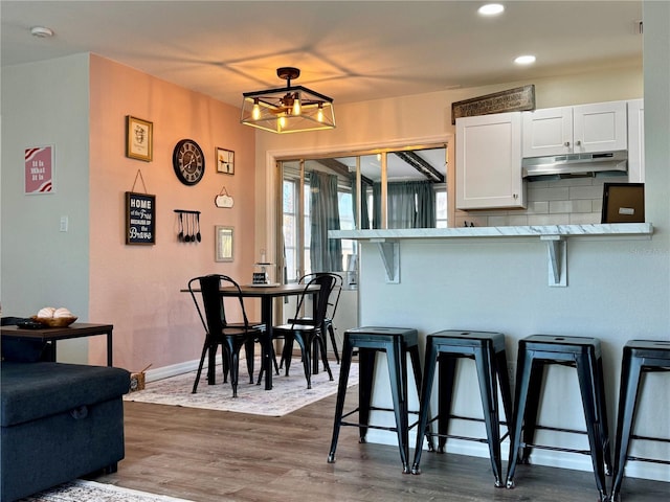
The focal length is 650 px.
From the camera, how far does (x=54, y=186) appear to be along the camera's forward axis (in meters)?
5.27

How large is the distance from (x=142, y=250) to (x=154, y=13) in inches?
83.0

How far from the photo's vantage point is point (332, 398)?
4820mm

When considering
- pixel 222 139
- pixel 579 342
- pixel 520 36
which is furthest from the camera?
pixel 222 139

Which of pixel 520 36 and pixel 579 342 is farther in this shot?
pixel 520 36

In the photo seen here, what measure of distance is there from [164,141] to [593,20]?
3643 mm

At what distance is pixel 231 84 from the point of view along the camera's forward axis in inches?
236

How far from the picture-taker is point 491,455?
293 cm

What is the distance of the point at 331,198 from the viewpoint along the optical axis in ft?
23.2

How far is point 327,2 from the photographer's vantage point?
414 cm

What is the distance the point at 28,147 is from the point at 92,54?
3.17 ft

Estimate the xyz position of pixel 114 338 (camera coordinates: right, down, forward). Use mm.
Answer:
(-1789, 710, 5309)

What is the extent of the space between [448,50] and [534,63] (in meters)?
0.83

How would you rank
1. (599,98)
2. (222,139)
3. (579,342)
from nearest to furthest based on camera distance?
(579,342) < (599,98) < (222,139)

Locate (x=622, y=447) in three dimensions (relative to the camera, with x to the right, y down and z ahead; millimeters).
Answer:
(1217, 831, 2770)

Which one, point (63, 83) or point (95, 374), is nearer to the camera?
point (95, 374)

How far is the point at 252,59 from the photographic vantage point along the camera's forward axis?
5.23m

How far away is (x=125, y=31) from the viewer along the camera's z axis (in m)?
4.63

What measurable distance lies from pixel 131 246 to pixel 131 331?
0.71 m

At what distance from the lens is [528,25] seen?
456cm

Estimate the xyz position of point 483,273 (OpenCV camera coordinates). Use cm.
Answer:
(78, 12, 343)

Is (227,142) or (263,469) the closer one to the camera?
(263,469)

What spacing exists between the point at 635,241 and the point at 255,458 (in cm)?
216
